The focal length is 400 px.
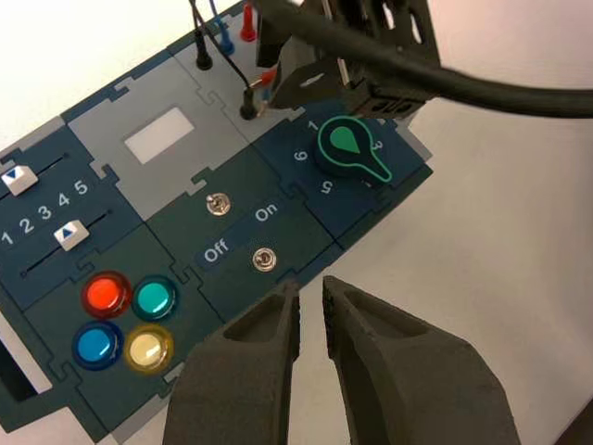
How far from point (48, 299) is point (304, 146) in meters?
0.212

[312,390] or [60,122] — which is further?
[312,390]

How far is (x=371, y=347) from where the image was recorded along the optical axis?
86 mm

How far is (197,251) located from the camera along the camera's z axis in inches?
11.21

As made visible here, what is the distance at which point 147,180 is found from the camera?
0.962 ft

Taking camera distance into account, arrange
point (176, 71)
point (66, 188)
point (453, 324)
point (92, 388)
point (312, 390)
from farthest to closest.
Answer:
point (453, 324)
point (312, 390)
point (176, 71)
point (66, 188)
point (92, 388)

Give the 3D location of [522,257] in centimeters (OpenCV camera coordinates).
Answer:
(22.6, 3.5, 40.7)

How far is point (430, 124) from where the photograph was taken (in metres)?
0.431

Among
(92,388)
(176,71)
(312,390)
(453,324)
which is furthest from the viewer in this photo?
(453,324)

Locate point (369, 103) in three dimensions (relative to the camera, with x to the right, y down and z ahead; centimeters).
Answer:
(3.2, -5.2, 17.7)

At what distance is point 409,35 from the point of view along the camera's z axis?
0.181 meters

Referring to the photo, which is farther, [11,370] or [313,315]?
[313,315]

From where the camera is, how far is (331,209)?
0.997 ft

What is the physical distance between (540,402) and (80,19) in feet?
1.941

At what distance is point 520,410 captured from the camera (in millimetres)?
371

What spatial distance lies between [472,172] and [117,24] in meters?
0.402

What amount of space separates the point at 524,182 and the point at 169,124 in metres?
0.360

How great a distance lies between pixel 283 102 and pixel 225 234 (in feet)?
0.332

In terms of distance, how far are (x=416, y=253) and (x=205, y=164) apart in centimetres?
22.0

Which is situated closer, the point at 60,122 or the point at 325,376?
the point at 60,122

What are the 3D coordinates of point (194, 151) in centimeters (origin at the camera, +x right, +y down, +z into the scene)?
(-7.8, -5.4, 30.3)

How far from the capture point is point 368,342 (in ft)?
0.288

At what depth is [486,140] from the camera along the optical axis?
43.5 centimetres
